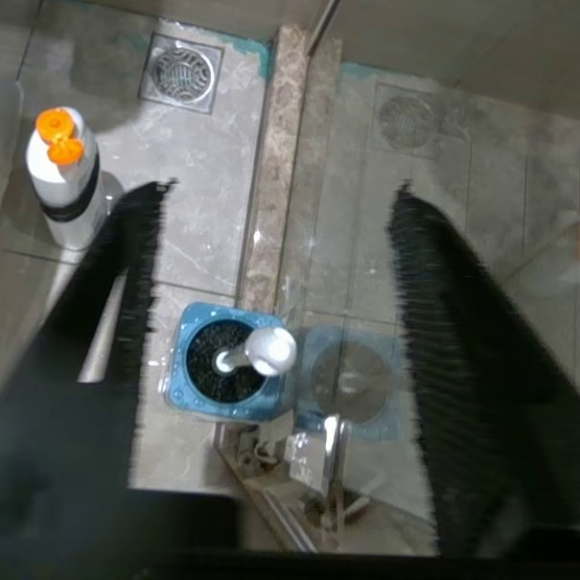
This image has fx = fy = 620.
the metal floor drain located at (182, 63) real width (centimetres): 9.7
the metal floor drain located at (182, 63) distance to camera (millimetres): 854
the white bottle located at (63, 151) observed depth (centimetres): 51.0
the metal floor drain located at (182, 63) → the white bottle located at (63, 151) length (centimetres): 39.1
